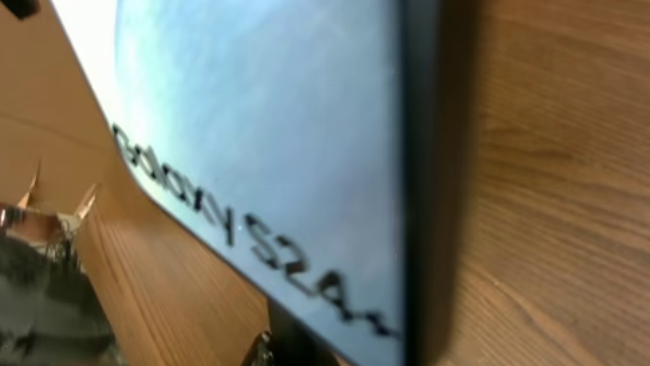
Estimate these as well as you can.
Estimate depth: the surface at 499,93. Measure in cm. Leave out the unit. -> 42
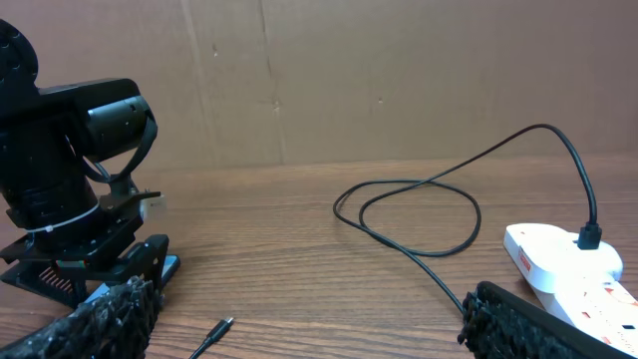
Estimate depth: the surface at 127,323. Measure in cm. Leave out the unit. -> 8
